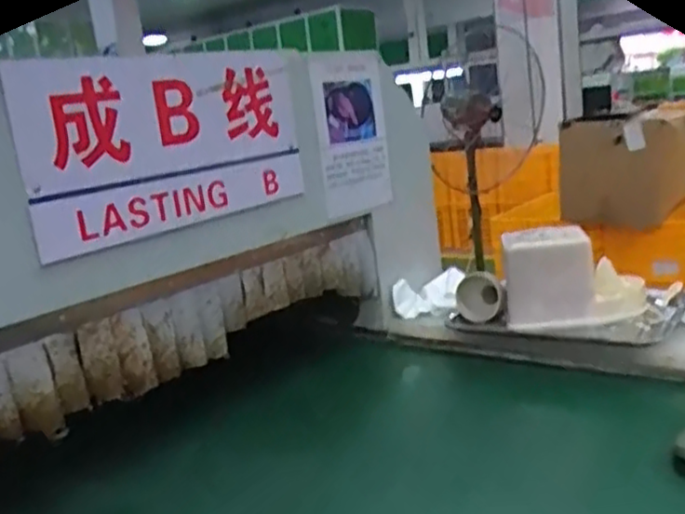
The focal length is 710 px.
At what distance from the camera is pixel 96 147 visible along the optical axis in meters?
0.812

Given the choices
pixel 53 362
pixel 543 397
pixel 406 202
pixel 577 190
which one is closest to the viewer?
pixel 53 362

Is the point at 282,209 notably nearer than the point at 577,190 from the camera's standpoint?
Yes

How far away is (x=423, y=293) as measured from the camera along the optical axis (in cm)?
143.9

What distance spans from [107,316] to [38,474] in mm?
219

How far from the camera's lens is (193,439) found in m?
1.054

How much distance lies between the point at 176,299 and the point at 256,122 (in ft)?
0.921

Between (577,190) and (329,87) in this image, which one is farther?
(577,190)

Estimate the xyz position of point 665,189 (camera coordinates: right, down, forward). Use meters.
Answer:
(0.951, -0.198, 2.096)

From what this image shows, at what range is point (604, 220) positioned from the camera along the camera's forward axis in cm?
195.4

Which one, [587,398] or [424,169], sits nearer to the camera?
[587,398]

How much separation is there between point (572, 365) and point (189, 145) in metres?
0.730

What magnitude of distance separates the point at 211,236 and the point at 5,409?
0.353m

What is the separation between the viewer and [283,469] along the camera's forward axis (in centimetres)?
101.4

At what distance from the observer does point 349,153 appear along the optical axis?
48.25 inches

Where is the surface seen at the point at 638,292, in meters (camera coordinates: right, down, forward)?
(0.496, 0.060, 1.192)

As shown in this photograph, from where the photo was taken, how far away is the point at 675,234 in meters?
2.119

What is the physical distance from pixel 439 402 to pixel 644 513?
2.002 ft

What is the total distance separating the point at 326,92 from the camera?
1.154 meters

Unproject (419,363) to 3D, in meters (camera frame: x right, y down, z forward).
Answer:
(0.151, 0.210, 1.401)

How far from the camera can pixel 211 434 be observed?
1.071m

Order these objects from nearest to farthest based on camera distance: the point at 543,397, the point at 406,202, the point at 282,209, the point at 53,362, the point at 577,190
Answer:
the point at 53,362 < the point at 282,209 < the point at 543,397 < the point at 406,202 < the point at 577,190

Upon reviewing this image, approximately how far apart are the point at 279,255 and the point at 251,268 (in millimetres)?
60
